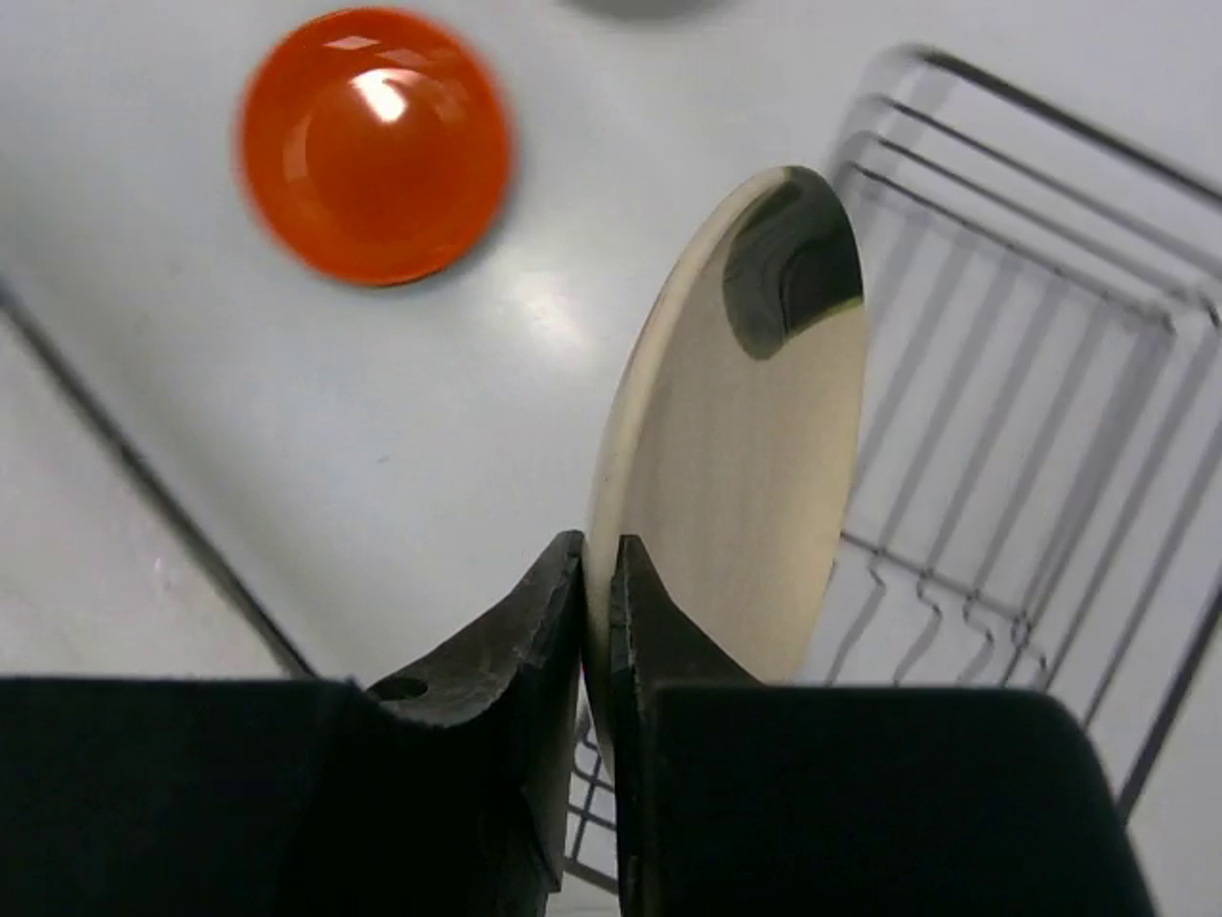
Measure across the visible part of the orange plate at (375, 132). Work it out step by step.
Physical size: about 14.6 cm
Edge pixels: (247, 177), (503, 113)
Size in pixels = sqrt((503 - 247)^2 + (177 - 113)^2) = 264 px
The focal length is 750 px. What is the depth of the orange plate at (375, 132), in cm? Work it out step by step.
Distance from the camera = focal length * physical size / size in pixels = 750 * 14.6 / 264 = 41.5 cm
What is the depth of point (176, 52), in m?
0.428
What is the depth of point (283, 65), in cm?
40.9
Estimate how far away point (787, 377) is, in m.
0.214
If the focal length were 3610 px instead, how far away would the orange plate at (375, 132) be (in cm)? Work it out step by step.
Distance from the camera = focal length * physical size / size in pixels = 3610 * 14.6 / 264 = 199.6 cm
